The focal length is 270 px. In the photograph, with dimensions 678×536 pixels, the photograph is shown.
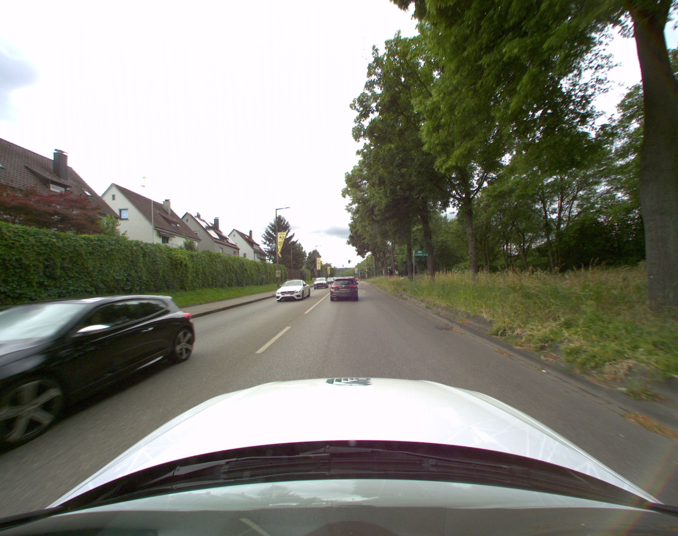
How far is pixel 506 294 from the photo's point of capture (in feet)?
24.5

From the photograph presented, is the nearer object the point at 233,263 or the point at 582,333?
the point at 582,333

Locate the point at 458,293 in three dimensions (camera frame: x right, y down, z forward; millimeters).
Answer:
(4349, 930, 9876)

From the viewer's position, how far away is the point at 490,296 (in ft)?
26.3

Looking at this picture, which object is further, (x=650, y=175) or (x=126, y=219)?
(x=126, y=219)

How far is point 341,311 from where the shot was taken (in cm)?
1186

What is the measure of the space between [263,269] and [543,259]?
34.4 metres

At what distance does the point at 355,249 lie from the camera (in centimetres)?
4694

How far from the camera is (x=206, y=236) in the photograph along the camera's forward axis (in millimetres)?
47374

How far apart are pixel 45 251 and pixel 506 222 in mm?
36929

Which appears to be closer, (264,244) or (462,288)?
(462,288)

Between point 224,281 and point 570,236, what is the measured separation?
102ft

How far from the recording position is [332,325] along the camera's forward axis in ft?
28.1

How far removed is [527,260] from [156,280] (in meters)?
37.6

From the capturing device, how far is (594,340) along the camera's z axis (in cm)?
433

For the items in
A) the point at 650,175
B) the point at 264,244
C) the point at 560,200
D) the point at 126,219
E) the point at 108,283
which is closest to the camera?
the point at 650,175

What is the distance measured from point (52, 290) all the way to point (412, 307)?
1507 cm

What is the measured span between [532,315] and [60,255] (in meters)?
16.7

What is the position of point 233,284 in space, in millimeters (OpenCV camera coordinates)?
(-10330, 1617, 26975)

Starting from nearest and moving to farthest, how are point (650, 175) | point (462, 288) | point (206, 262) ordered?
1. point (650, 175)
2. point (462, 288)
3. point (206, 262)

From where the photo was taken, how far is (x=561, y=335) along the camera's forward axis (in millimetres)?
4418

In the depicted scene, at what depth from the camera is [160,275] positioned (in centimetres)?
1671

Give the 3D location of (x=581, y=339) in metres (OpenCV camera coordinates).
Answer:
(4.03, 1.17, 4.46)
